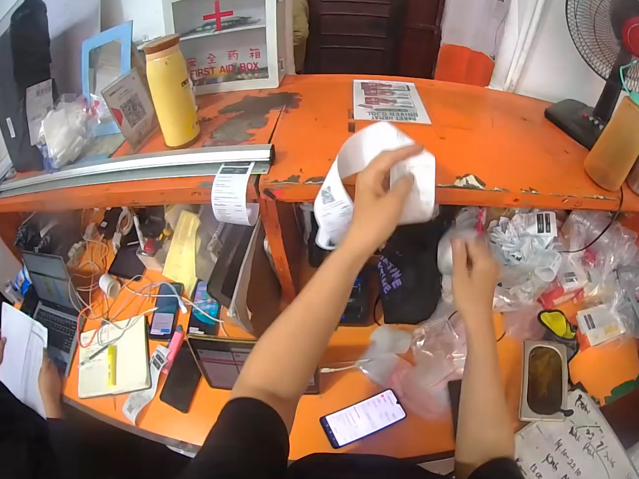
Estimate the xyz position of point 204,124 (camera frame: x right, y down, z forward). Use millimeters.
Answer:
(-244, -228, 558)

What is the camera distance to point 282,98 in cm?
60.1

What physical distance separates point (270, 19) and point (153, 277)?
742mm

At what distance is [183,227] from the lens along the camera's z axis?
75.5cm

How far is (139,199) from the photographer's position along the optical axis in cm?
46.4

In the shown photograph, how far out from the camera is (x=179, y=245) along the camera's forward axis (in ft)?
2.51

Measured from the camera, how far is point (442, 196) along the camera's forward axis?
0.41 metres

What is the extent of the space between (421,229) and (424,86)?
359mm

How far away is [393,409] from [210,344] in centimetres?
39.0

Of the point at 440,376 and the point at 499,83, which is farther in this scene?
the point at 499,83

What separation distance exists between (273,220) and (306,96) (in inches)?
11.24

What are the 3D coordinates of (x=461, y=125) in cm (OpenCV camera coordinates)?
(27.4, -22.8, 52.1)

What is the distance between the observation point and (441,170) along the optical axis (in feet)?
1.42

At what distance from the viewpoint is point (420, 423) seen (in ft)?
1.71

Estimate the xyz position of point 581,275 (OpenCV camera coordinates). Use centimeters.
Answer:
(67.3, 10.3, 56.9)

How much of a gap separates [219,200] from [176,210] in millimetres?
381

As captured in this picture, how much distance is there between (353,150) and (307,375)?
0.30 metres

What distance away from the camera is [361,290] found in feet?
2.28

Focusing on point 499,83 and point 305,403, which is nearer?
point 305,403

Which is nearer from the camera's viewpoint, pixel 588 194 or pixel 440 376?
pixel 588 194

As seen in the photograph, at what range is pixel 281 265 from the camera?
0.62m
